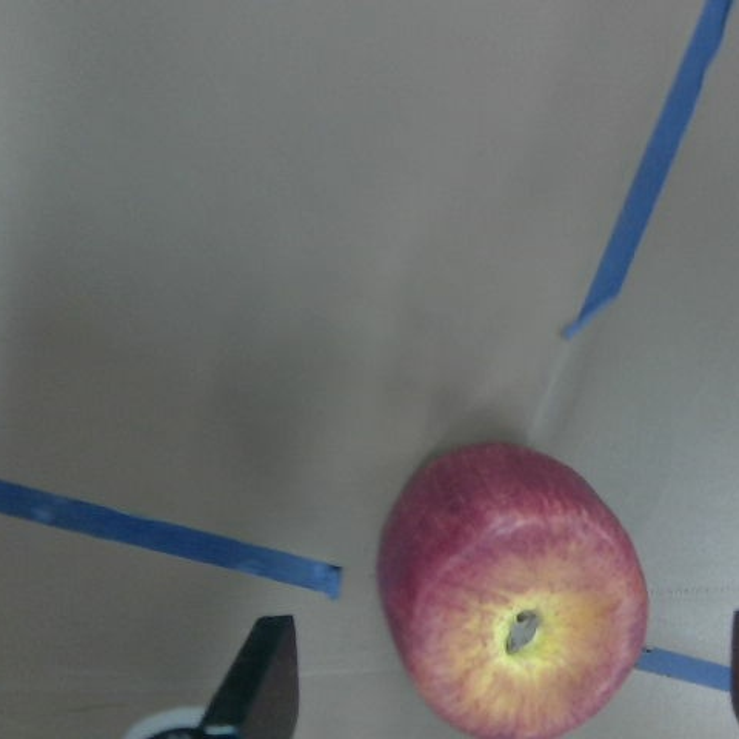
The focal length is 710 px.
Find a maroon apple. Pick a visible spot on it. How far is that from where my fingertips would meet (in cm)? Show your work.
Where the fingertips would meet: pixel (509, 628), depth ≈ 16.0 cm
Maroon apple: pixel (513, 581), depth ≈ 17.2 cm
Ahead = object depth - fingertip depth = 17.2 - 16.0 = 1.2 cm
Right of the fingertips ≈ 0.2 cm
Down from the fingertips ≈ -0.7 cm
Straight-line distance = √(ahead² + right² + down²) = √(1.2² + 0.2² + (-0.7)²) = 1.4 cm
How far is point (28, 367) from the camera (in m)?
0.200
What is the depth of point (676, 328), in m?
0.235
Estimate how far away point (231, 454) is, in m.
0.216
